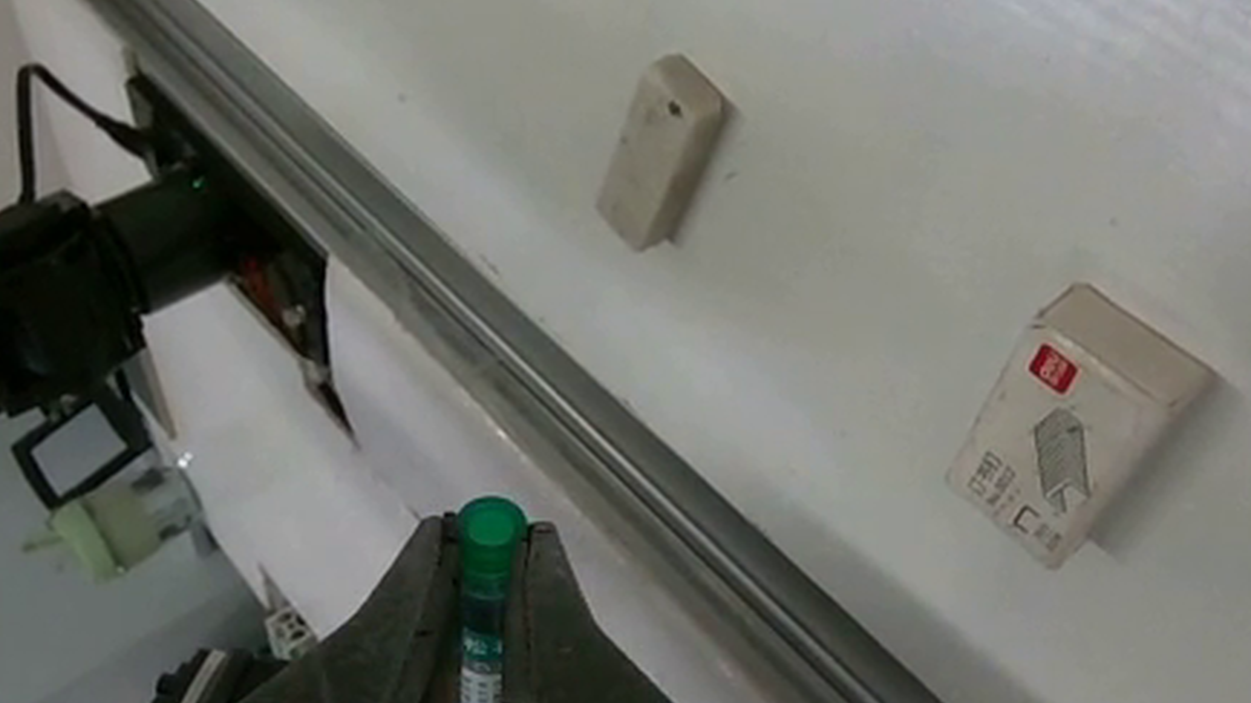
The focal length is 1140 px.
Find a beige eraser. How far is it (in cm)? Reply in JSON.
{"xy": [658, 154], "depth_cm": 28.8}
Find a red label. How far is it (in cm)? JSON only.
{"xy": [1053, 370], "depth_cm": 21.6}
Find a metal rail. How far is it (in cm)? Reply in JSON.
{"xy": [540, 407], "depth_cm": 43.8}
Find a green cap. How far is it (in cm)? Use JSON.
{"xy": [494, 525], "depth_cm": 13.4}
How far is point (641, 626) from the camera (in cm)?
43.5
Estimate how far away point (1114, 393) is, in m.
0.21
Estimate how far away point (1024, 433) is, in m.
0.23
